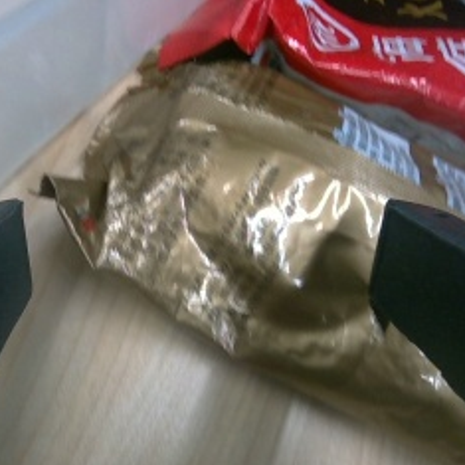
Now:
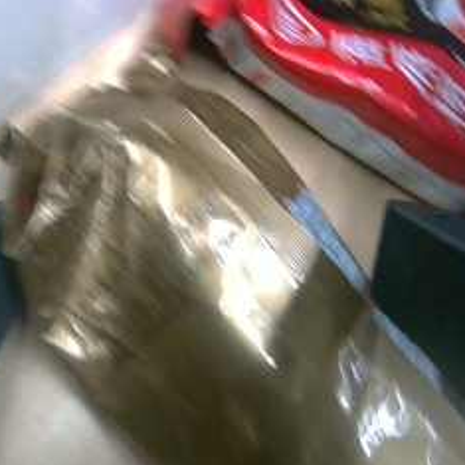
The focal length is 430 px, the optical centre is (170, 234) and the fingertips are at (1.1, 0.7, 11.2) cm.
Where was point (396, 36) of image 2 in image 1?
[435, 28]
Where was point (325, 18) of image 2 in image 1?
[358, 21]
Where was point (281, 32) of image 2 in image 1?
[316, 42]
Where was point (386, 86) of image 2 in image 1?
[434, 80]
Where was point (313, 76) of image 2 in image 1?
[356, 81]
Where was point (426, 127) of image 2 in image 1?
out of view
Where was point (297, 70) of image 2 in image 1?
[339, 78]
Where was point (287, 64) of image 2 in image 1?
[328, 74]
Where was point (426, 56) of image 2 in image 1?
out of view
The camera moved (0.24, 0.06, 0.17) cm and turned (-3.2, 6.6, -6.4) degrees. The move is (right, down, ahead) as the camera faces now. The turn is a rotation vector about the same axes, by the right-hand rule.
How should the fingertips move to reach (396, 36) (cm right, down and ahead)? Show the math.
In image 1: (435, 28)
Lens distortion: small
Without the rotation = (435, 28) rotated by (3.2, -6.6, 6.4) degrees = (398, 39)
Disparity in y = 39 - 36 = 3 px, too small to triangulate
Depth ≈ 15.0 cm
Right of the camera = (x - centre x) × depth / focal length = (396 - 170) × 15.0 / 430 = 7.9 cm
Down from the camera = (y - centre y) × depth / focal length = (36 - 234) × 15.0 / 430 = -6.9 cm
From the fingertips = (right, down, depth) - fingertips = (7.9, -6.9, 15.0) - (1.1, 0.7, 11.2) = (6.8, -7.6, 3.8) cm
Between the fingers? no
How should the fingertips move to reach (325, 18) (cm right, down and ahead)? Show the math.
In image 1: (358, 21)
Lens distortion: small
Without the rotation = (358, 21) rotated by (3.2, -6.6, 6.4) degrees = (329, 20)
Disparity in x = 329 - 325 = 4 px, too small to triangulate
Depth ≈ 14.1 cm
Right of the camera = (x - centre x) × depth / focal length = (325 - 170) × 14.1 / 430 = 5.1 cm
Down from the camera = (y - centre y) × depth / focal length = (18 - 234) × 14.1 / 430 = -7.1 cm
From the fingertips = (right, down, depth) - fingertips = (5.1, -7.1, 14.1) - (1.1, 0.7, 11.2) = (4.0, -7.8, 2.9) cm
Between the fingers? no
